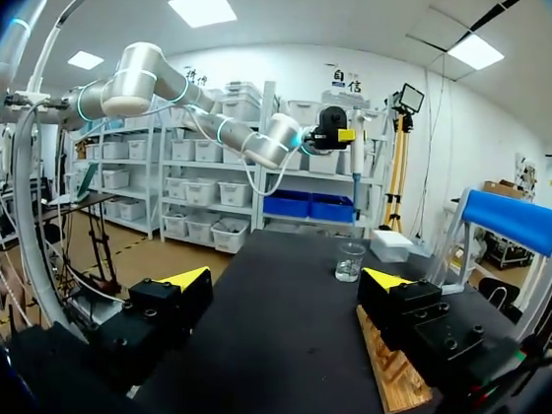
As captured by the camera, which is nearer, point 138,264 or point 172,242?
point 138,264

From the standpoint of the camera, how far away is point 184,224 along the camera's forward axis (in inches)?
83.36

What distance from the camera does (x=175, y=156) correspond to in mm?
2078

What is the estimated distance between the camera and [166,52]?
2.178 metres

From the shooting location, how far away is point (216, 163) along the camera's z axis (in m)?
1.999

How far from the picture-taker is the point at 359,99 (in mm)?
2085

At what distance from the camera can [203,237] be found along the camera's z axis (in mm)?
2087

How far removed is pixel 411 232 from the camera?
90.01 inches

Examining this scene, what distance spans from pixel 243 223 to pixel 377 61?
2607mm

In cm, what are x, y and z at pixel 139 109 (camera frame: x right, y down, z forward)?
(-33.7, -22.9, 38.5)

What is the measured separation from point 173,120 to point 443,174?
343.1 centimetres

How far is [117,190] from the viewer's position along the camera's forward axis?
2248mm

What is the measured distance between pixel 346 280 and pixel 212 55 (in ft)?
10.086

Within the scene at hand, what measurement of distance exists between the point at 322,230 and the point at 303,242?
1.632 meters

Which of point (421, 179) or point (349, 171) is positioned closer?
point (349, 171)

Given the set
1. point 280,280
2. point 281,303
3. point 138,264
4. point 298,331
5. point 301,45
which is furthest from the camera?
point 301,45

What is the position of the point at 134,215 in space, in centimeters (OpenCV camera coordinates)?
(-196.9, 13.8, 240.8)

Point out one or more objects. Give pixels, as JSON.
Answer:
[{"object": "beaker", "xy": [349, 261]}]
